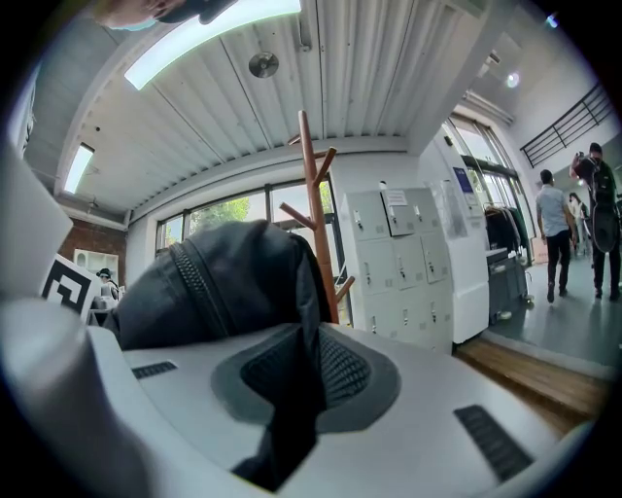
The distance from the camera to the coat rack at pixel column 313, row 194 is 0.32 m.
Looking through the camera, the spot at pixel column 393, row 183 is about 1.74 m away.
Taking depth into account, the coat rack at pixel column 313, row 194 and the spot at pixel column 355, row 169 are 1.82 m apart.
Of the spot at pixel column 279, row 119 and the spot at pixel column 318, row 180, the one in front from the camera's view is the spot at pixel column 318, row 180.
